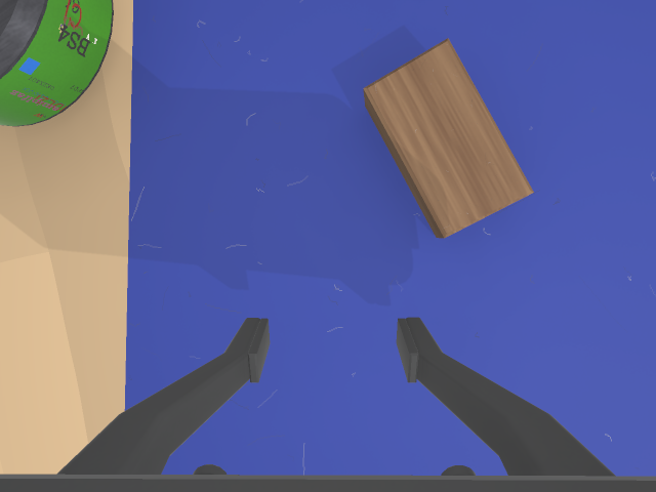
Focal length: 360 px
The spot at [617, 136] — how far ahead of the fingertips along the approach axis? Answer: 2.3 centimetres more.
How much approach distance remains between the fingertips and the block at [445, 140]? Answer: 1.1 centimetres in the pointing direction.
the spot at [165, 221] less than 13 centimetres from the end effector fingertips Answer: Yep.
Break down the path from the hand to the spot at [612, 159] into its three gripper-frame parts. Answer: 9.2 centimetres to the right, 5.2 centimetres up and 2.1 centimetres forward to reach the spot at [612, 159].
